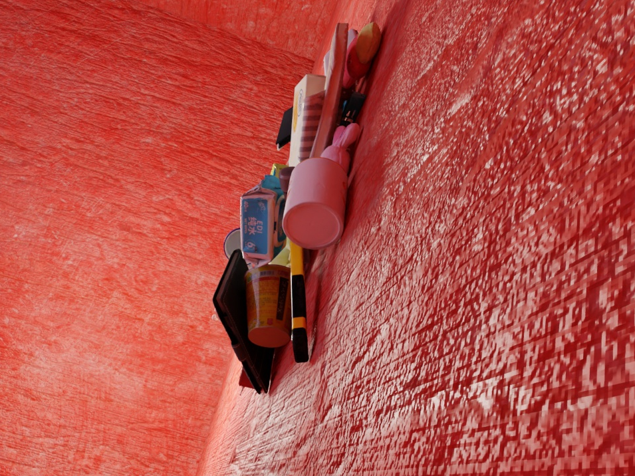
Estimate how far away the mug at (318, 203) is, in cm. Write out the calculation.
Edge pixels: (321, 157), (310, 249)
Real size ≈ 12.5 cm
Size in the image = √((321 − 310)² + (249 − 157)²) = 93 px
Focal length ≈ 610 px
Distance from the camera = focal length × real size / size in the image = 610 × 12.5 / 93 = 82.0 cm
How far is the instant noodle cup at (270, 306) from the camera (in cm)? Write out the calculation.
Edge pixels: (266, 264), (270, 347)
Real size ≈ 13.9 cm
Size in the image = √((270 − 266)² + (347 − 264)²) = 83 px
Distance from the camera = focal length × real size / size in the image = 610 × 13.9 / 83 = 102.2 cm
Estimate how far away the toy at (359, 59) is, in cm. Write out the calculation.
Edge pixels: (374, 22), (344, 87)
Real size ≈ 12.1 cm
Size in the image = √((374 − 344)² + (87 − 22)²) = 72 px
Distance from the camera = focal length × real size / size in the image = 610 × 12.1 / 72 = 102.5 cm
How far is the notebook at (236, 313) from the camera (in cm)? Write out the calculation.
Edge pixels: (226, 264), (267, 391)
Real size ≈ 23.3 cm
Size in the image = √((267 − 226)² + (391 − 264)²) = 133 px
Distance from the camera = focal length × real size / size in the image = 610 × 23.3 / 133 = 106.9 cm
